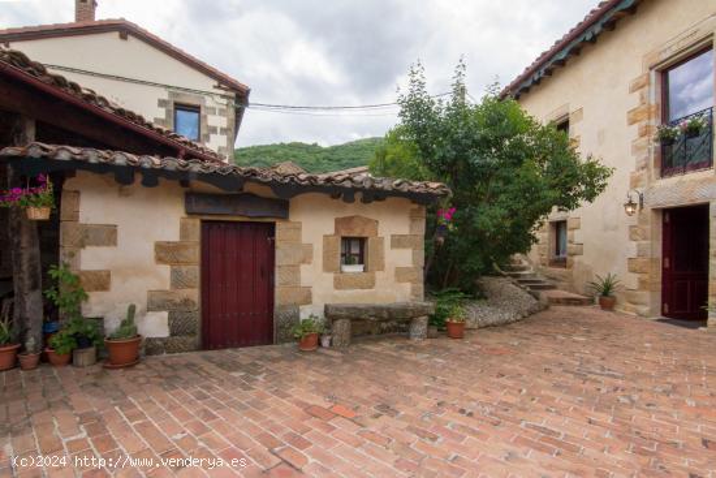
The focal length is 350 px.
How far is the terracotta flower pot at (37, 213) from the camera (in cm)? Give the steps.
Edge pixels: (26, 213), (50, 213)
True size ≈ 25.9 cm
Size in the image = 50 - 26 = 24 px
Depth = focal length * true size / size in the image = 350 * 25.9 / 24 = 377.7 cm
